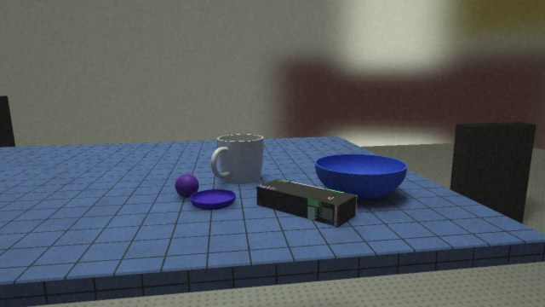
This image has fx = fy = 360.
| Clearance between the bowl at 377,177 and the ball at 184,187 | 201 millimetres |
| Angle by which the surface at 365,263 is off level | 90° |
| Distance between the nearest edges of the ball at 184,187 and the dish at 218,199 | 5 millimetres |
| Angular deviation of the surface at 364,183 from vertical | 14° |
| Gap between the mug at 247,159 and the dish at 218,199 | 42 millimetres |
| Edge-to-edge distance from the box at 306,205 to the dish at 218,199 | 35 millimetres |
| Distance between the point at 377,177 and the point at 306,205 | 117 millimetres |
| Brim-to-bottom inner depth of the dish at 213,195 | 10 millimetres |
